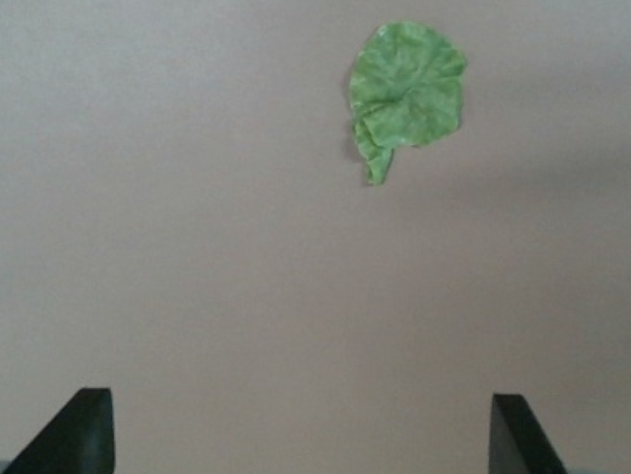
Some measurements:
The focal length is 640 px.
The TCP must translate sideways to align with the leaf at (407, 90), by 7 cm right.
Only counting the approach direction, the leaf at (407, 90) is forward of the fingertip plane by 43 cm.
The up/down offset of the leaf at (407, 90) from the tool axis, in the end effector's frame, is 11 cm up.
